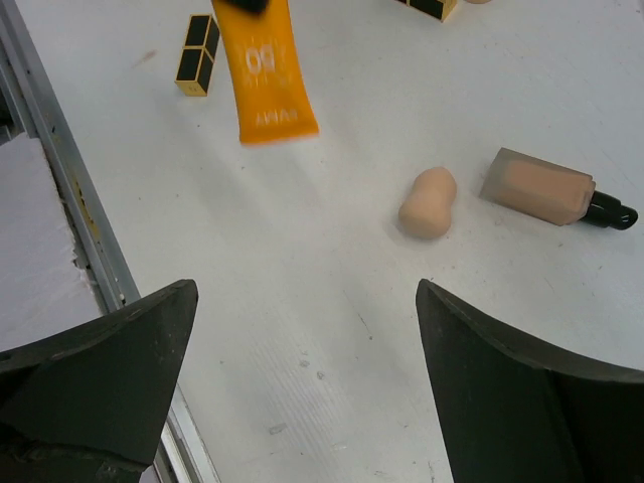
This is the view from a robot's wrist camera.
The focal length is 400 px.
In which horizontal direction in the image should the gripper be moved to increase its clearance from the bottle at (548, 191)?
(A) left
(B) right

(A)

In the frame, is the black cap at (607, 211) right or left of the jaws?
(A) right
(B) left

(A)

